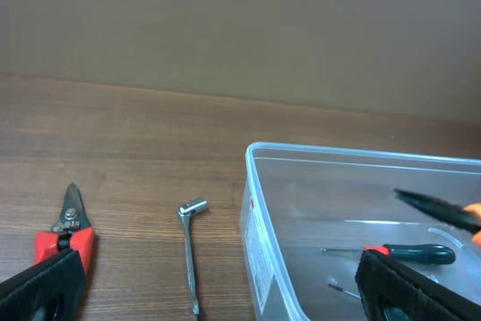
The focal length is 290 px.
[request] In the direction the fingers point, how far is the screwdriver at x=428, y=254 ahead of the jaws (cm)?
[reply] 16.4
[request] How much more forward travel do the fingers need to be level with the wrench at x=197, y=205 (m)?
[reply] 0.200
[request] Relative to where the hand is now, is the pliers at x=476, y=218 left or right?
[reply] right
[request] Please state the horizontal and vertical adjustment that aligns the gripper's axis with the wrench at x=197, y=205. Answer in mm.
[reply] 28 left, then 117 down
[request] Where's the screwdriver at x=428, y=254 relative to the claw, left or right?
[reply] right
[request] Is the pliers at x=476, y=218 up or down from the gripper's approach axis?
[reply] down
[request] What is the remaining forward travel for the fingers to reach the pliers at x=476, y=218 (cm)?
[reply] 11.2
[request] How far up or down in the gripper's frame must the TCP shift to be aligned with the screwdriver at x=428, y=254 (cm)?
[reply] 15.5 down
